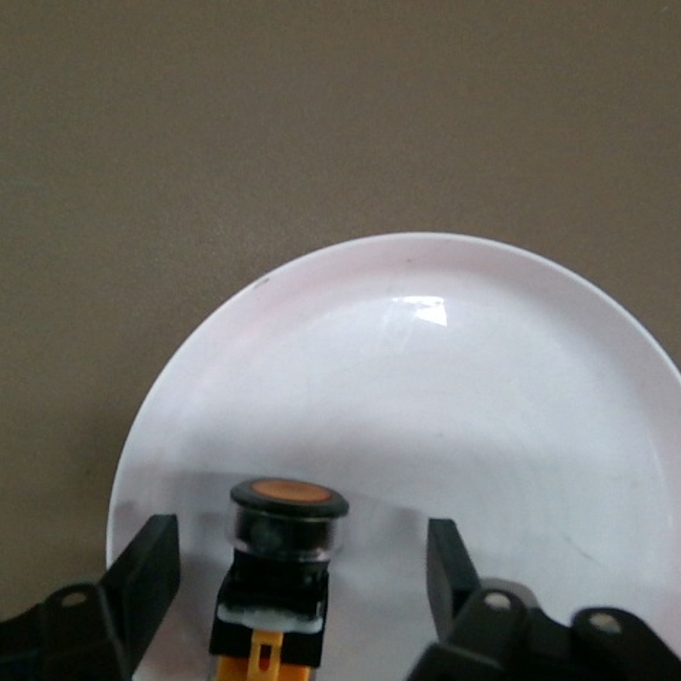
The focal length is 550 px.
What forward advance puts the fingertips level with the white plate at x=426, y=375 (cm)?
2.1 cm

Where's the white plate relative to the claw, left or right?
right

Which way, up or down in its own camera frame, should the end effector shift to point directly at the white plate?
up

